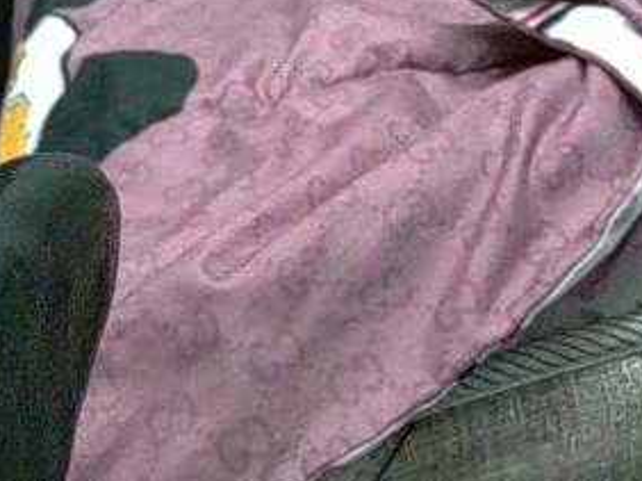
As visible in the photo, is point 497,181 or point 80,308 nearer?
point 80,308

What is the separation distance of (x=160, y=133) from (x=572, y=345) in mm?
183

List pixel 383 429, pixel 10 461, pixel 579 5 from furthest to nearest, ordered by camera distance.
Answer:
pixel 579 5, pixel 383 429, pixel 10 461

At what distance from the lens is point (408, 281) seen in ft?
0.90

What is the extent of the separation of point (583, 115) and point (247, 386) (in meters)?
0.13

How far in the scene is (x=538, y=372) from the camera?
29.4cm

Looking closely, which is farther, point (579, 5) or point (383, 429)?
point (579, 5)

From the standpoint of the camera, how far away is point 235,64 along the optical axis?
0.41 meters

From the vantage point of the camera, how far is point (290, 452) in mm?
265

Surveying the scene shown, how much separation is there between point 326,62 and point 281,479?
0.20m

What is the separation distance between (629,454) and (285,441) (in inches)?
4.62

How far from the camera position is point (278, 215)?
0.968 feet

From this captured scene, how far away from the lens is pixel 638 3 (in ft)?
1.03

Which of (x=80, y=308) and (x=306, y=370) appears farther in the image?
(x=306, y=370)

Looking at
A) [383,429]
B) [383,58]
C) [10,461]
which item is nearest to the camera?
[10,461]

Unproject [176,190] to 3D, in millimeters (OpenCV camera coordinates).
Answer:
(-54, -19, 344)

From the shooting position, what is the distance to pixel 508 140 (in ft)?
0.95

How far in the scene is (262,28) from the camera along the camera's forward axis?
1.440 feet

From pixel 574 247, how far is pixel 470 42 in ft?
0.53

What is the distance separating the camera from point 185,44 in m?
0.44

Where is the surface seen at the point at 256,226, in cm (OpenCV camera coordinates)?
(-2.0, -0.5, 29.1)

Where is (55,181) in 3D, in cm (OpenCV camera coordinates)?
(-2.6, -0.6, 9.1)

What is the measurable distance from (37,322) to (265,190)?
9.73 inches
